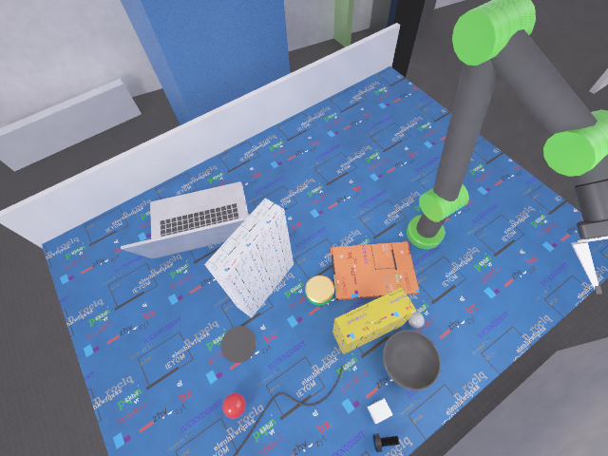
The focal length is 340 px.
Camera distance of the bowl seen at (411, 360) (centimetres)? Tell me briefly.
91.0 cm or so.
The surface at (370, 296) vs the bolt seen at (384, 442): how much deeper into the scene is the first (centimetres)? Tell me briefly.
Just about 19.2 cm.
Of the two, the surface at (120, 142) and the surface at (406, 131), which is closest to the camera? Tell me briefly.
The surface at (406, 131), it seems.
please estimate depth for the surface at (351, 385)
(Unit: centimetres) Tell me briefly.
Estimated at 89.1 cm.
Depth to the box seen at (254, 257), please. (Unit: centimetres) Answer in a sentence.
I'd say 77.8 cm.
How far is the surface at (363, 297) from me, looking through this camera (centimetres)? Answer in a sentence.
It's about 100.0 cm away.
